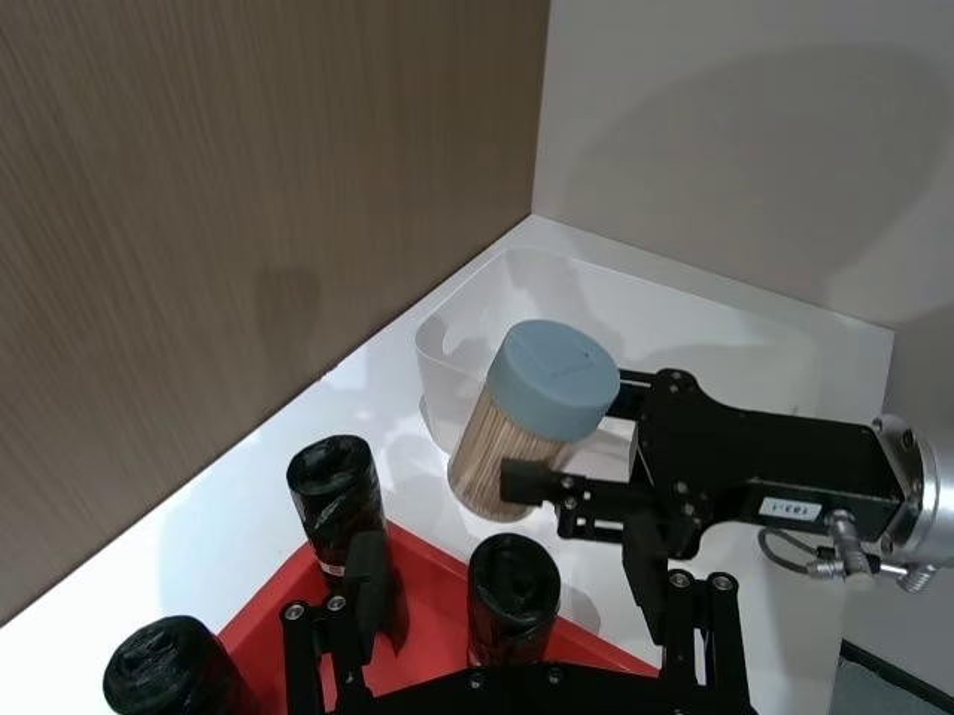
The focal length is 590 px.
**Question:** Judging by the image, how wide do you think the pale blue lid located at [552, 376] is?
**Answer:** 0.045 m

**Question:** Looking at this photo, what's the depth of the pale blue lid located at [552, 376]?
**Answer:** 0.222 m

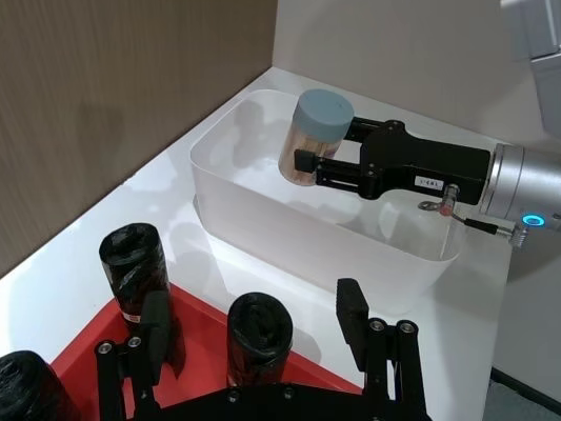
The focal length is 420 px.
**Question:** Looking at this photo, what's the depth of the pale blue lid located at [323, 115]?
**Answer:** 0.346 m

